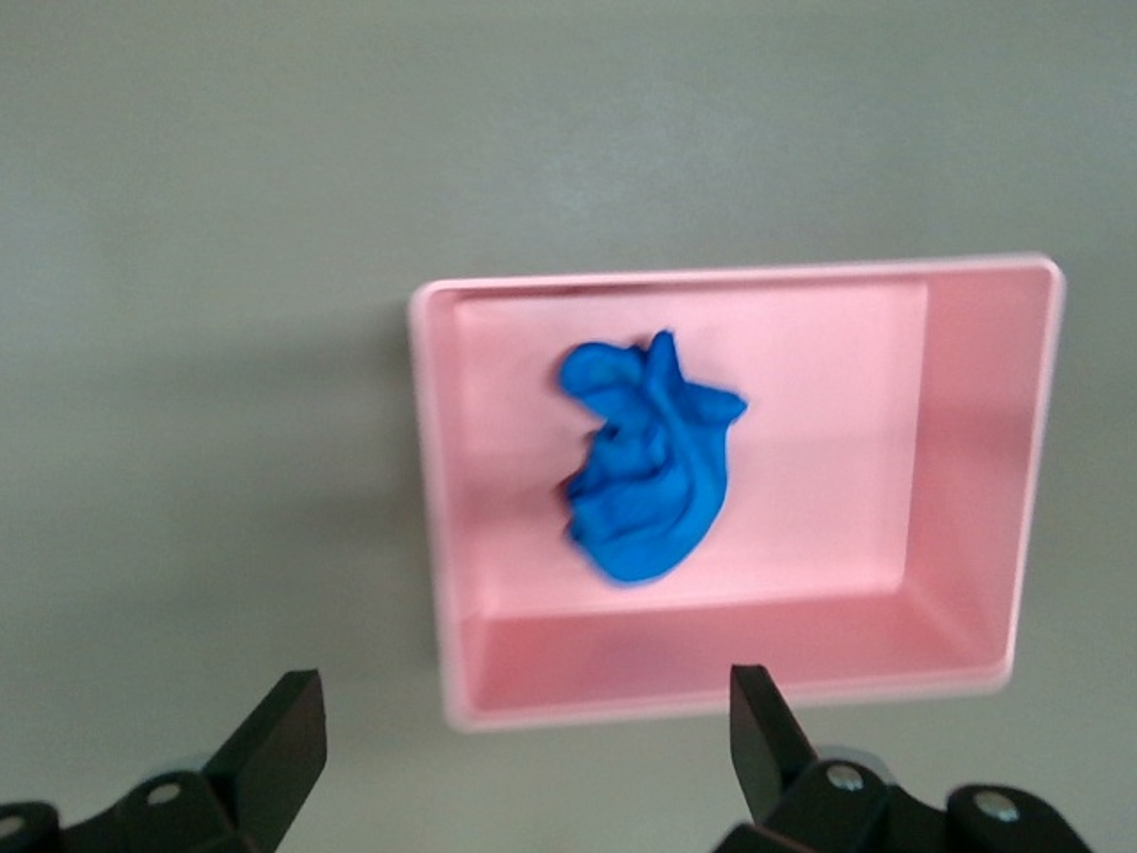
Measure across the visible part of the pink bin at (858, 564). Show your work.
Actual size ≈ 32.1 cm
Opposite edges: (429, 505), (1034, 480)
Size in the image = √((1034 - 429)² + (505 - 480)²) = 606 px
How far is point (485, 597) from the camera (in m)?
0.465
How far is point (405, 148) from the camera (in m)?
0.394
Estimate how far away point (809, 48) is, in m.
0.395
